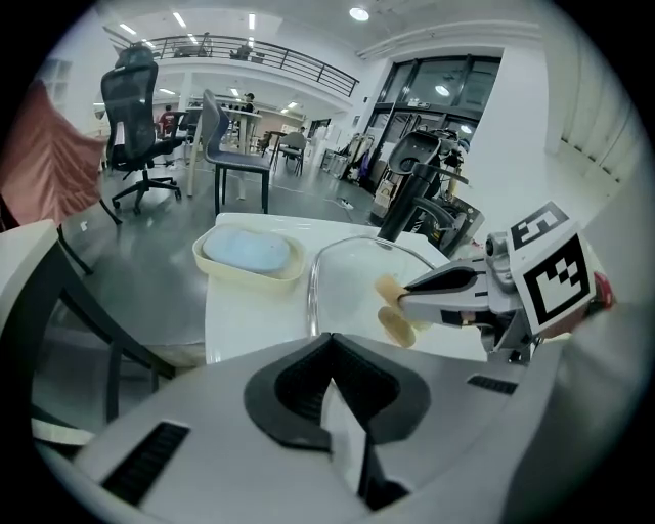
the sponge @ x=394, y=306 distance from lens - 18.7 centimeters
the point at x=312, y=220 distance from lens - 27.0 centimeters
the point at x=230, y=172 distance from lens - 161.0 centimeters
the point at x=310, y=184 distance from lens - 241.9 centimeters
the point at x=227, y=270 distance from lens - 11.8 centimeters
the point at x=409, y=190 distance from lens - 23.9 centimeters
